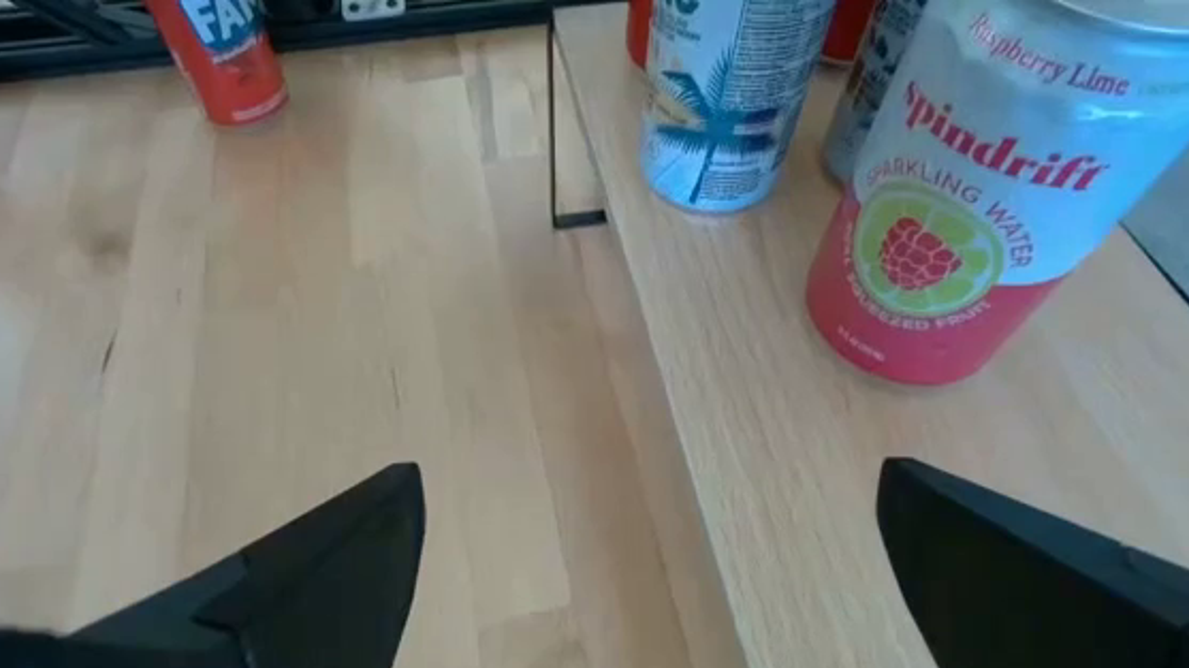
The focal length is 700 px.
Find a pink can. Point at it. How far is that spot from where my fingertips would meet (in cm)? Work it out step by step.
Where the fingertips would meet: pixel (647, 504), depth ~ 10.9 cm
Pink can: pixel (976, 195), depth ~ 16.3 cm
Forward = object depth - fingertip depth = 16.3 - 10.9 = 5.4 cm
Right of the fingertips ~ 8.3 cm
Down from the fingertips ~ -6.4 cm
Total distance = sqrt(forward**2 + right**2 + down**2) = sqrt(5.4**2 + 8.3**2 + (-6.4)**2) = 11.8 cm
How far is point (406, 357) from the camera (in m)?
0.402
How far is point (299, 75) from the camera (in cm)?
54.2
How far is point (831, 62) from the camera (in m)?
0.303
